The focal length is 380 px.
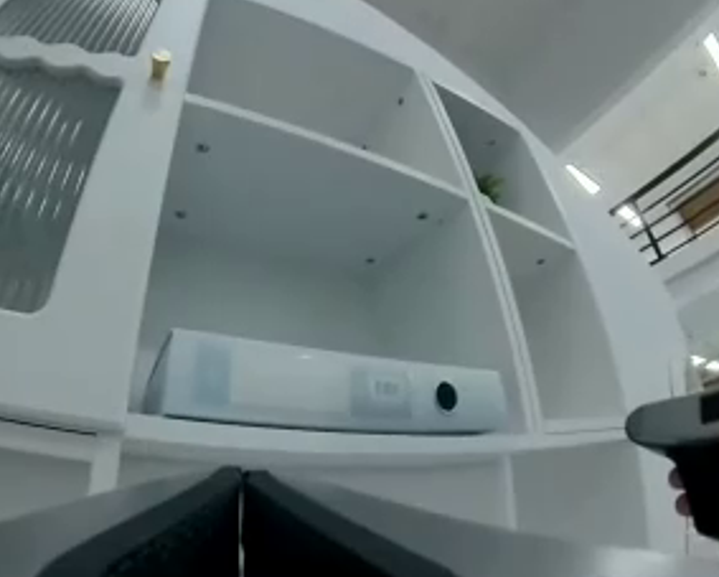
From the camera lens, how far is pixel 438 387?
34.1 centimetres

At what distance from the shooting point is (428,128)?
63.3cm

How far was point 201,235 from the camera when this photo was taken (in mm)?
521

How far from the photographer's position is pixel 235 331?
1.667ft

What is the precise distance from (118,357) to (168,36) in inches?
14.38

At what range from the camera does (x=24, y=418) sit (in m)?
0.151

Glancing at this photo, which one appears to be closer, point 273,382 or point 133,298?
point 133,298

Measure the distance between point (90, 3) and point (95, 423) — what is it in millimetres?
472

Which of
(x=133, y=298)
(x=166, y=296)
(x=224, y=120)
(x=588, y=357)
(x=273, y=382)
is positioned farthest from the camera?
(x=588, y=357)

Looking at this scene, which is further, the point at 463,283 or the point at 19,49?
the point at 463,283

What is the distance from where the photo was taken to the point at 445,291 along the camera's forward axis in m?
0.551

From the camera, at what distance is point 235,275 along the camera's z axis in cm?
54.6

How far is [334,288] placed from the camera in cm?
64.5

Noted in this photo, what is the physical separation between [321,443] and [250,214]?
34.1 centimetres

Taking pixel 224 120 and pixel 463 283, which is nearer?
pixel 224 120

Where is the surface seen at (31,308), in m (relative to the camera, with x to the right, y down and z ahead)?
(-0.194, 0.013, 0.174)

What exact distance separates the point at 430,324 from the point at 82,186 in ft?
1.545

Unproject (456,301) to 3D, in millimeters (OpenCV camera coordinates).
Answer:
(129, 17, 533)

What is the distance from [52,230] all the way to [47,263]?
0.089 feet

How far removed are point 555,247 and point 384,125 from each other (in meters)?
0.382

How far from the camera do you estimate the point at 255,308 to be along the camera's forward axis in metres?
0.544

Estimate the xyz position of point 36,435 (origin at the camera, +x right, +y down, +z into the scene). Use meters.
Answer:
(-0.174, 0.087, 0.155)

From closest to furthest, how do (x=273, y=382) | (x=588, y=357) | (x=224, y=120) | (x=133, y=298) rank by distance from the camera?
(x=133, y=298) → (x=273, y=382) → (x=224, y=120) → (x=588, y=357)
